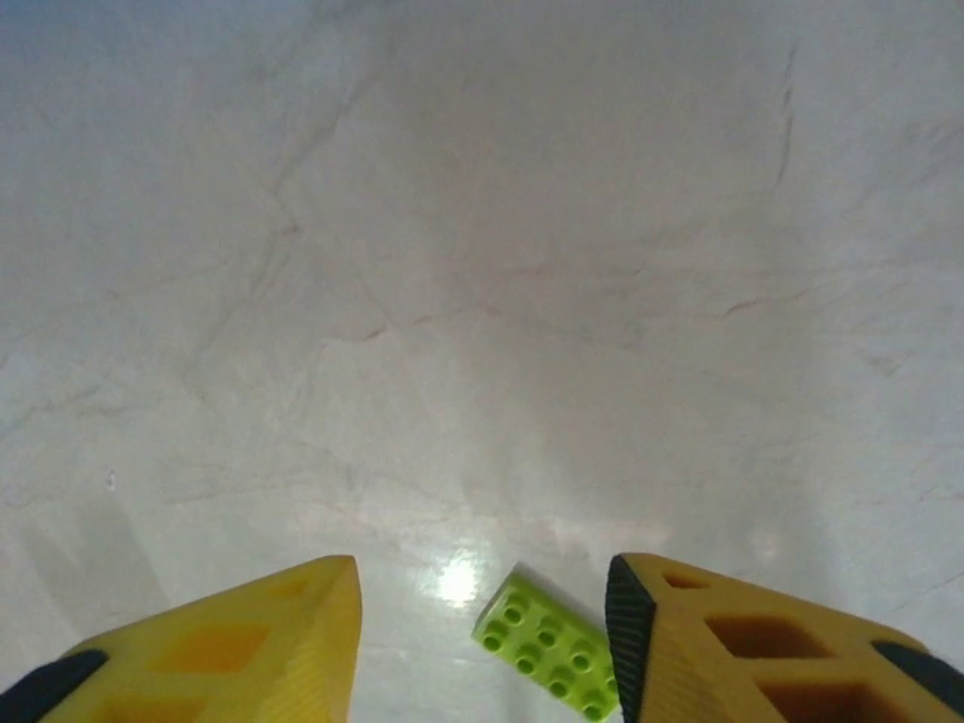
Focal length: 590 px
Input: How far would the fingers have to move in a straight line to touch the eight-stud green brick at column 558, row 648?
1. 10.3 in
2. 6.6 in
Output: 2.
